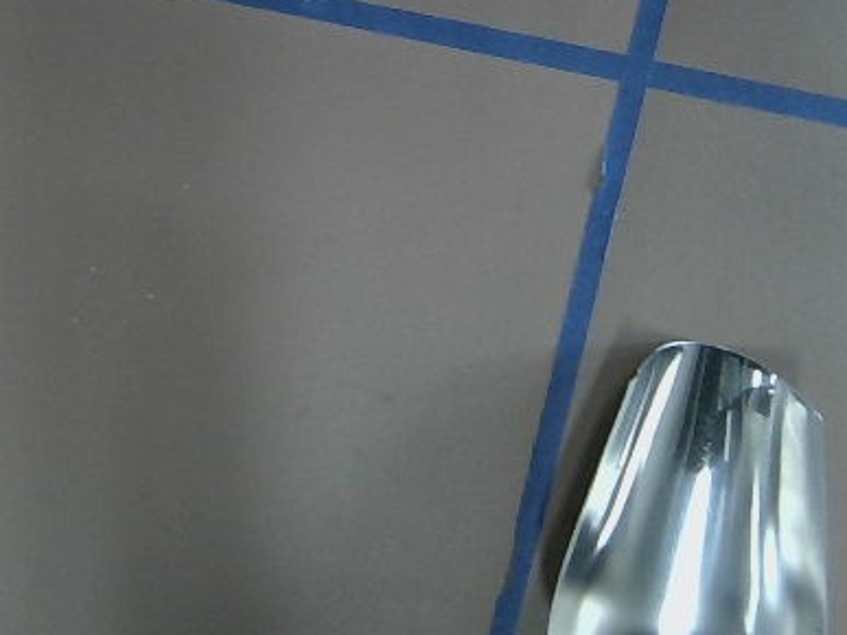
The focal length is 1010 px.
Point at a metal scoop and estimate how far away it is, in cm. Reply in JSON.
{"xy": [690, 596], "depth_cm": 36.5}
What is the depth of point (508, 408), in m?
0.381
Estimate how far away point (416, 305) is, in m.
0.378
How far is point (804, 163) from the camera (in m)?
0.372
